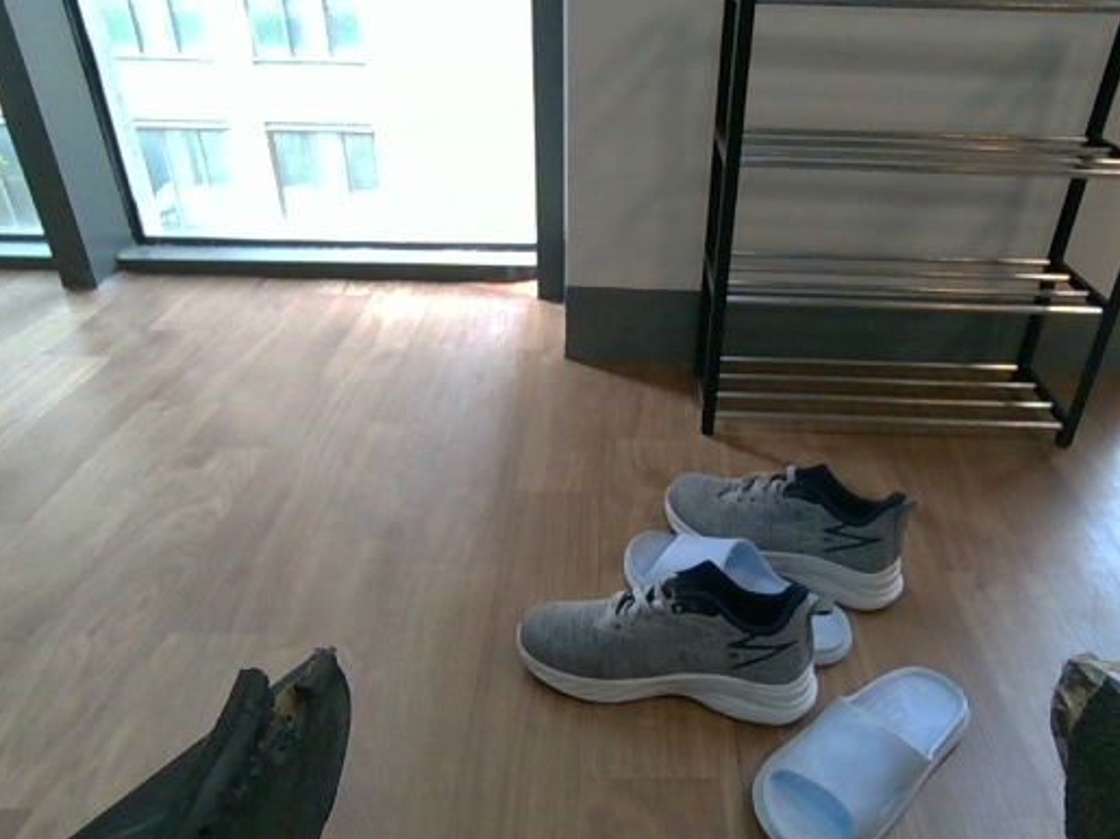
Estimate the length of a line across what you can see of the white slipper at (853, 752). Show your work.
Physical span ≈ 8.8 cm
Endpoints: (819, 718), (906, 806)
Span in the image = √((906 − 819)² + (806 − 718)²) = 124 px
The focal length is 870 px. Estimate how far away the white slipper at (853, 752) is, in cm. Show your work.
Depth = focal length × physical span / span in the image = 870 × 8.8 / 124 = 61.7 cm
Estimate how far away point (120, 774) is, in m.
0.677
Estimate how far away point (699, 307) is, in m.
1.312
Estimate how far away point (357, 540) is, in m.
0.941
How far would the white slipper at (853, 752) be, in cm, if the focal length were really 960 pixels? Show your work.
Depth = focal length × physical span / span in the image = 960 × 8.8 / 124 = 68.1 cm
